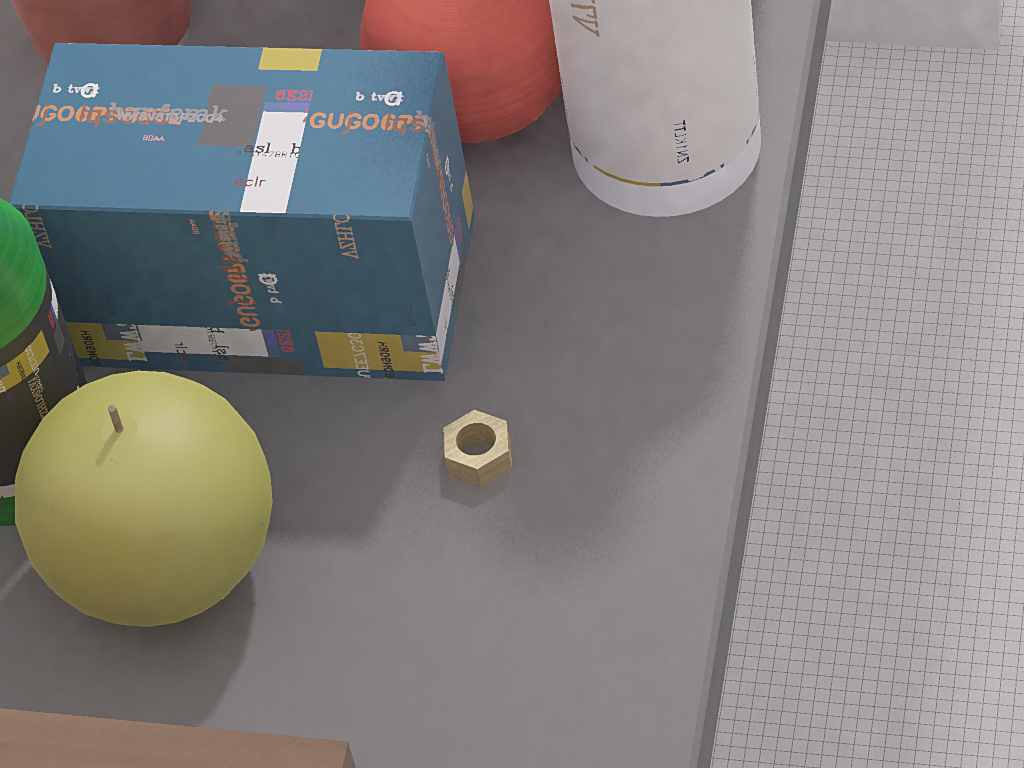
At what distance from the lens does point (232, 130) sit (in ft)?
3.248

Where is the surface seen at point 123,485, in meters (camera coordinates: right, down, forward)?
(-0.109, 0.029, 0.932)

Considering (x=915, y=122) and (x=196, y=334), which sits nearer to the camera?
(x=196, y=334)

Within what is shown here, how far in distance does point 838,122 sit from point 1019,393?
0.230 m

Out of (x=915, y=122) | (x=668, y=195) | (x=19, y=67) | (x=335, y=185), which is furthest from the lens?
(x=915, y=122)

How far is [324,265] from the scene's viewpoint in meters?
0.985

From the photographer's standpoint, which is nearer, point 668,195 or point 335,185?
point 335,185

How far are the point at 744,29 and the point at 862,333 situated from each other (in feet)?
2.950

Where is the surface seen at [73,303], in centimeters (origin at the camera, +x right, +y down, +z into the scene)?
(-13.5, -2.5, 101.7)

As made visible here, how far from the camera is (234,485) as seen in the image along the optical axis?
94.4 cm

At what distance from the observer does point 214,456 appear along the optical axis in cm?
94.2

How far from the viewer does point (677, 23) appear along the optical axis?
3.232ft

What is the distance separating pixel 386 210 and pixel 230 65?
3.12 inches

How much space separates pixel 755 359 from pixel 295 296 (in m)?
0.143

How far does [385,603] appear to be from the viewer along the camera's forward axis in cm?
97.8

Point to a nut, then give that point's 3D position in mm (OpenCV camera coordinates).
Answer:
(473, 434), at (-12, 15, 1006)

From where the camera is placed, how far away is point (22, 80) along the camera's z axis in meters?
1.122

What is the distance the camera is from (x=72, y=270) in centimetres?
100.3
